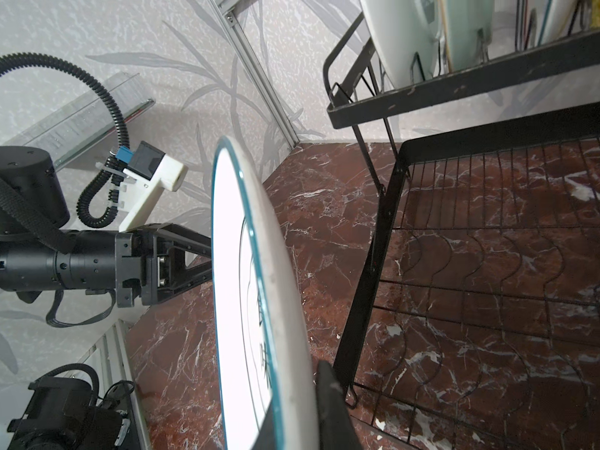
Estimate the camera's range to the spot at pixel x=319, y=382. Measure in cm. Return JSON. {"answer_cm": 7.8}
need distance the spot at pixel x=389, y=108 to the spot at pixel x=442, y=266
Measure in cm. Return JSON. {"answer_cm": 24.0}
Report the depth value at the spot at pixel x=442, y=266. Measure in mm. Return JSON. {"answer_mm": 350}
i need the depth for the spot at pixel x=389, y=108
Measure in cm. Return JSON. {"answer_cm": 20.4}
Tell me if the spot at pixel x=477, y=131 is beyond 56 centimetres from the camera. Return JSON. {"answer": false}
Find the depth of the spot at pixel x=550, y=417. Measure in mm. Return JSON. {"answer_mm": 218}
